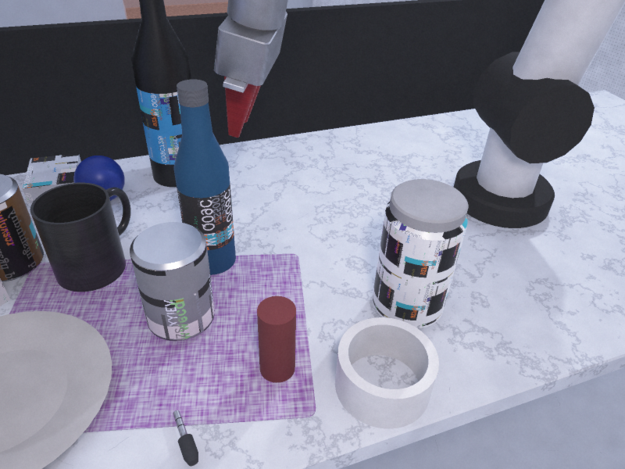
Pixel (533, 461) is further than the ball located at (100, 173) by how much? Roughly is fine.

50 cm

Pixel (392, 166) is further than the mug located at (83, 241) by how much? Roughly is fine.

29 cm

What is the distance between the ball located at (100, 173) and the mug located at (83, 241), measured point to point? Roughly is fine.

17 cm

Which of these two is further from the camera: pixel (541, 88), pixel (46, 388)?

pixel (541, 88)

Depth to the bottle located at (204, 177), please. Roughly is fine.

54 cm

